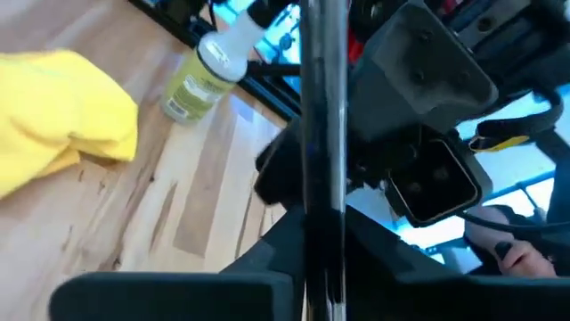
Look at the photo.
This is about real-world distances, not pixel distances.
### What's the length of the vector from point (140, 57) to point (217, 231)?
0.275 meters

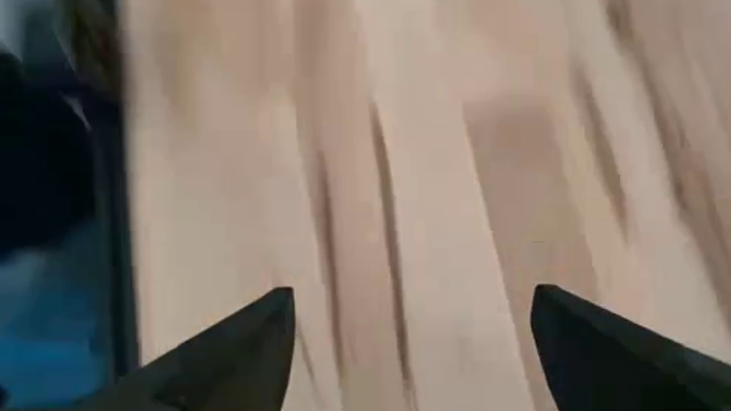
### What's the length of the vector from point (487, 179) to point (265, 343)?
0.184 meters

